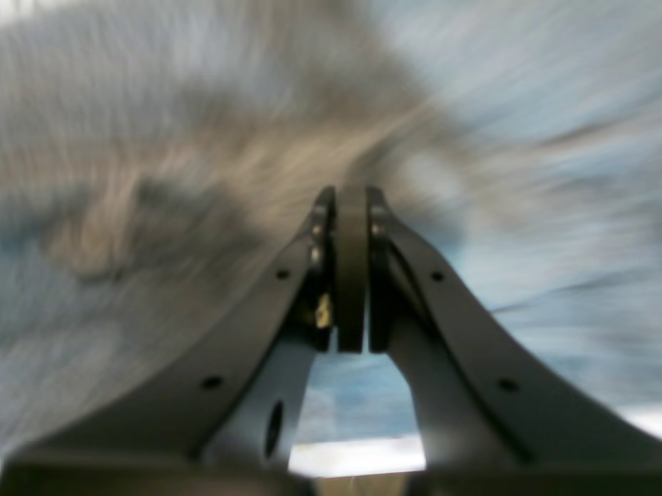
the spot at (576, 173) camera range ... 159mm
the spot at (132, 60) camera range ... 160mm
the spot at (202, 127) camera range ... 165mm
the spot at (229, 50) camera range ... 156mm
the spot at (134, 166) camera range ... 171mm
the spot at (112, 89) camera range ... 164mm
